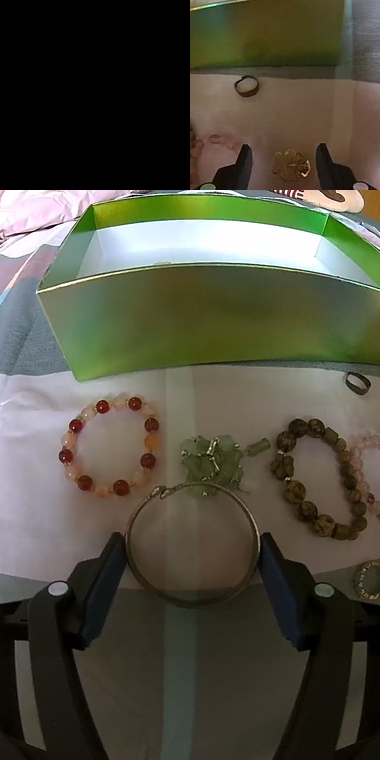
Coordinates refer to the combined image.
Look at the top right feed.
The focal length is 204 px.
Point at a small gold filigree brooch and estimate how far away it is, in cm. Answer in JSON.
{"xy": [291, 163], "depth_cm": 13.6}
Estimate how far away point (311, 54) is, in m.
0.159
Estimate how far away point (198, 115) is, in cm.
16.5
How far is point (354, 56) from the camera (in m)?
0.170
